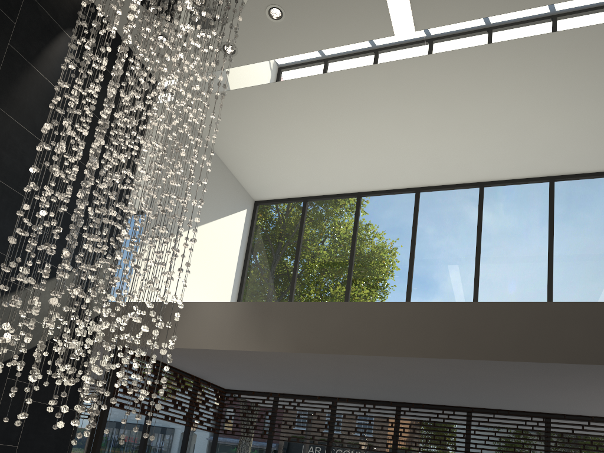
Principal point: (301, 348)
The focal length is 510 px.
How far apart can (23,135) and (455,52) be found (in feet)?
13.5

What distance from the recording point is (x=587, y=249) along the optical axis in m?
6.27

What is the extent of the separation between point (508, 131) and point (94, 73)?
4.59 metres

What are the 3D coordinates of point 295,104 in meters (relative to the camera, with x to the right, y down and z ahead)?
(-0.07, -2.89, 6.02)

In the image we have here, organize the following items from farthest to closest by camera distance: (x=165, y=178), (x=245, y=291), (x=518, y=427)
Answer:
(x=245, y=291)
(x=518, y=427)
(x=165, y=178)

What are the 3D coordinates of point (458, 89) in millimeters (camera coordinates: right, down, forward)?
(1685, -2784, 5473)

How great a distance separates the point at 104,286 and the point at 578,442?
5210 millimetres

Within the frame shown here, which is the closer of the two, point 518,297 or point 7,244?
point 7,244

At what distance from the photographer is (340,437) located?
6.63 m

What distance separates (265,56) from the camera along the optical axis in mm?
5397

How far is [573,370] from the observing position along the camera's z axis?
13.1 ft

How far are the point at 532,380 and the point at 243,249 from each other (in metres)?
4.95

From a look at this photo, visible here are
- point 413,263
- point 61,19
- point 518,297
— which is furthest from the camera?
point 413,263

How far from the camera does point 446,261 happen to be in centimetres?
687

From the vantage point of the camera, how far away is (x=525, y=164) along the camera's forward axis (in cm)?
652

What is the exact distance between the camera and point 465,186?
7051 millimetres

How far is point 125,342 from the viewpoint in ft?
17.9

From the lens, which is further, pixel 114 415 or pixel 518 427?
pixel 518 427

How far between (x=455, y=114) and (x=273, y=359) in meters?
3.54

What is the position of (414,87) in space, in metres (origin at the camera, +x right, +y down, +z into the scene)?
(1.22, -2.84, 5.53)

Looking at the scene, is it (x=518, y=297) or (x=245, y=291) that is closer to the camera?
(x=518, y=297)

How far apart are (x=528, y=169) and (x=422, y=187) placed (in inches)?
54.6

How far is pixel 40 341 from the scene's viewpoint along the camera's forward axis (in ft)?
11.3
